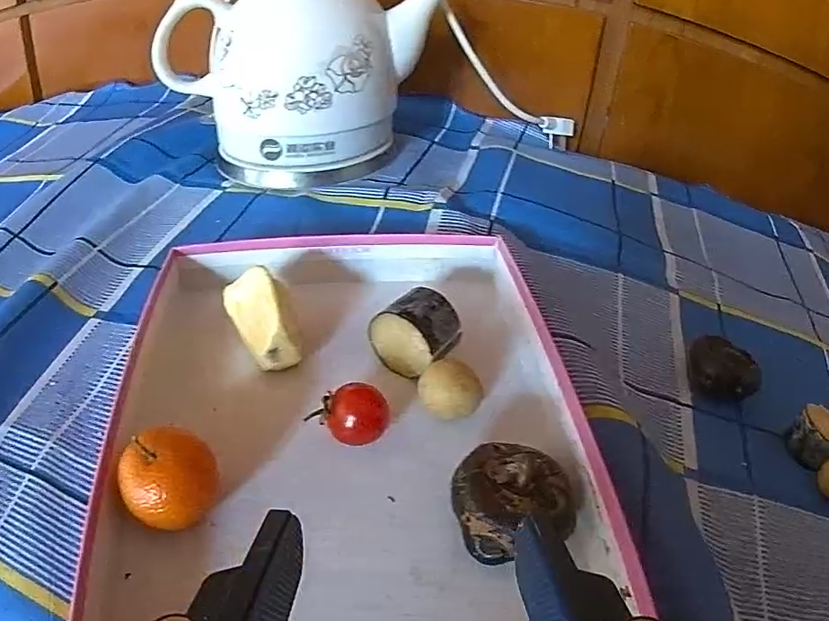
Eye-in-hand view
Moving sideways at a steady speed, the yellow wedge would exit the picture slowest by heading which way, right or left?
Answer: right
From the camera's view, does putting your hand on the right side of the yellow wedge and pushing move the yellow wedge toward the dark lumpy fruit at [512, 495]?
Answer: no
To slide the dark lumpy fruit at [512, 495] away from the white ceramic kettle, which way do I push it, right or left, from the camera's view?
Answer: right
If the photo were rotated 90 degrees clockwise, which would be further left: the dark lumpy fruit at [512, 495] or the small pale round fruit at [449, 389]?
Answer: the dark lumpy fruit
